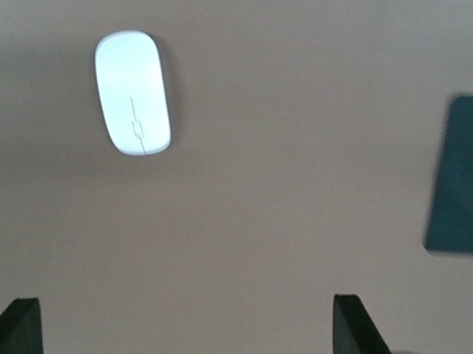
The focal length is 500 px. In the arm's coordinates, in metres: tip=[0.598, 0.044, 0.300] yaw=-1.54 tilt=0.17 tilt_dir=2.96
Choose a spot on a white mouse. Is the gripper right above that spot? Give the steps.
White mouse: pixel (128, 56)
Where the gripper would land: (220, 103)
Offset right in the picture ≈ -0.082 m
Offset up in the picture ≈ 0.047 m
Picture right, in the arm's axes = (cos(yaw), sin(yaw)) = (cos(-1.54), sin(-1.54)) = (0.031, -1.000)
Picture up, in the arm's axes = (-sin(yaw), cos(yaw)) = (1.000, 0.031)
Move = offset right × picture right + offset up × picture up = -0.082 × (0.031, -1.000) + 0.047 × (1.000, 0.031) = (0.044, 0.083) m
New position = tip + move = (0.598, 0.044) + (0.044, 0.083) = (0.642, 0.127) m
Distance to move = √(0.044² + 0.083²) = 0.094 m
Lined up (within 0.02 m)? 0.094 ≥ 0.02, so no
